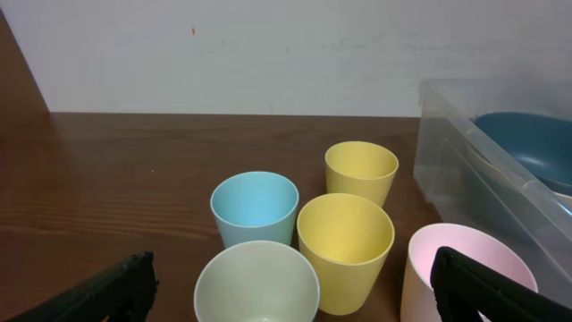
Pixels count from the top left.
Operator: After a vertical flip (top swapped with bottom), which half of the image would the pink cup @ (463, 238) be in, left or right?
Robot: right
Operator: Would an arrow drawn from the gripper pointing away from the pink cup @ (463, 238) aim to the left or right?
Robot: left
